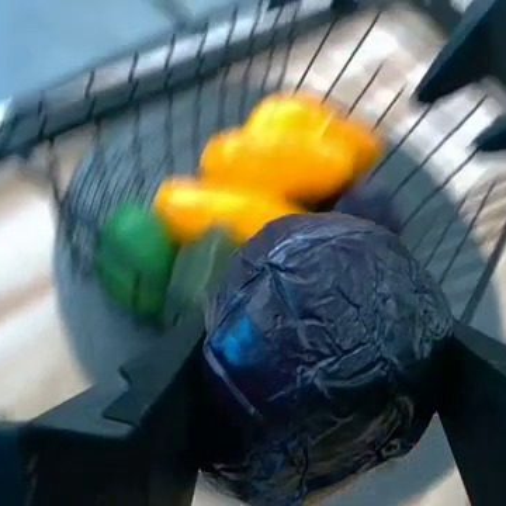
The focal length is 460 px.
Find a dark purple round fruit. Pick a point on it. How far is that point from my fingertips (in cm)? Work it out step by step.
Where the fingertips would meet: at (330, 336), depth: about 11.0 cm
Dark purple round fruit: at (321, 345), depth: about 7.8 cm
Forward = object depth - fingertip depth = 7.8 - 11.0 = -3.2 cm
Right of the fingertips: about -0.5 cm
Down from the fingertips: about -0.4 cm
Straight-line distance = sqrt(forward^2 + right^2 + down^2) = sqrt((-3.2)^2 + (-0.5)^2 + (-0.4)^2) = 3.3 cm
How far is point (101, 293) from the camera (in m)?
0.292
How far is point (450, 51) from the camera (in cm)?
29.5
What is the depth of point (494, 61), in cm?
29.6
